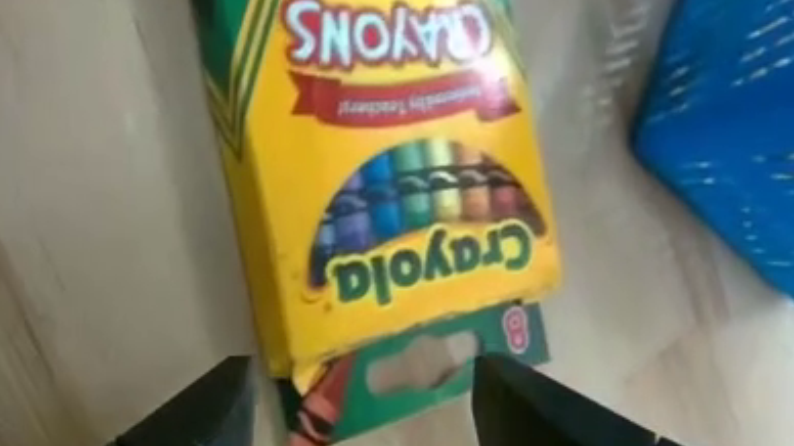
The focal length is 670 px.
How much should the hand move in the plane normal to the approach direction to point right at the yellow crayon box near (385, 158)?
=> 0.1 in to the right and 1.2 in up.
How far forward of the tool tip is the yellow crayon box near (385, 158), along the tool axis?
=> 1.3 in.
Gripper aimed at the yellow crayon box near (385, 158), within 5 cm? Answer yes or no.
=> Yes.
